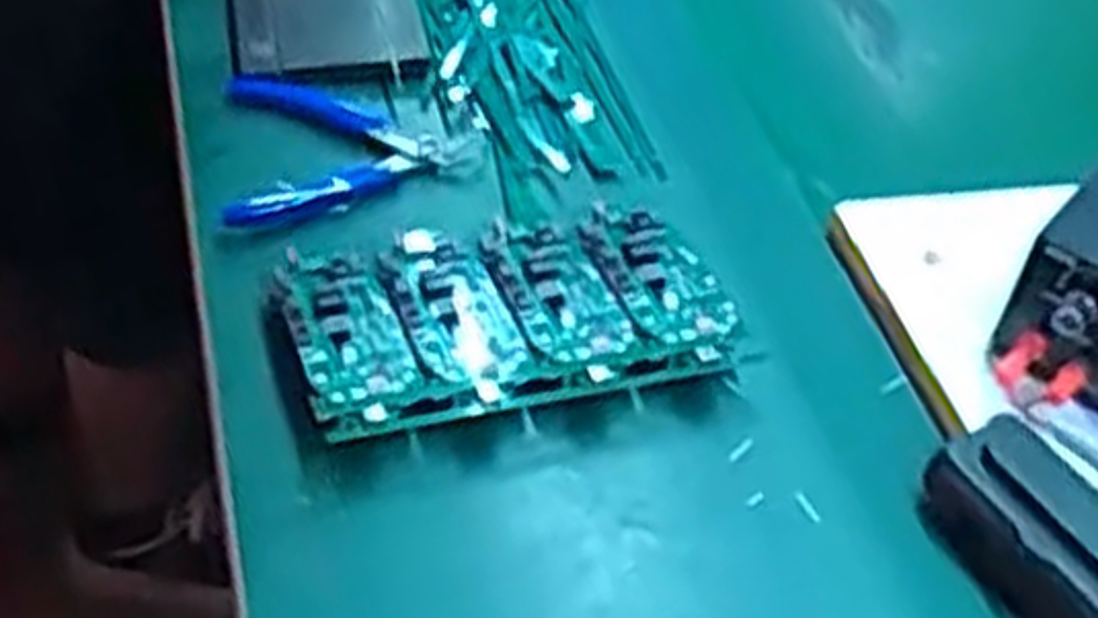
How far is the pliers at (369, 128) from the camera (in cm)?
74.7
